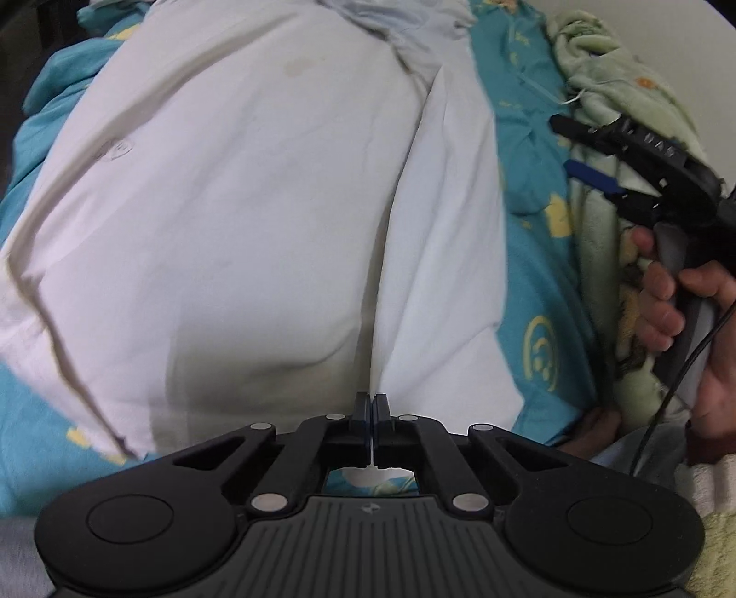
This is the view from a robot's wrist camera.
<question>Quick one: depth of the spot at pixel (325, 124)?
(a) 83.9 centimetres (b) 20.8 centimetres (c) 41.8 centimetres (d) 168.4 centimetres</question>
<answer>(b)</answer>
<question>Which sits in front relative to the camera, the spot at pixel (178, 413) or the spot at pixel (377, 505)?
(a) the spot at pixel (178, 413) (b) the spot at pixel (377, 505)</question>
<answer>(b)</answer>
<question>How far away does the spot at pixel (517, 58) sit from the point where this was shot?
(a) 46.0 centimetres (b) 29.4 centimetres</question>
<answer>(a)</answer>
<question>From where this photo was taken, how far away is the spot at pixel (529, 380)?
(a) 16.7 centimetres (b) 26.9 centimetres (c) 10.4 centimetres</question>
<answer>(b)</answer>
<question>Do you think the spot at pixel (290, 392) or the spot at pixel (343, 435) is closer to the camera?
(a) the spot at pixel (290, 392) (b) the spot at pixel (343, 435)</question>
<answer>(b)</answer>
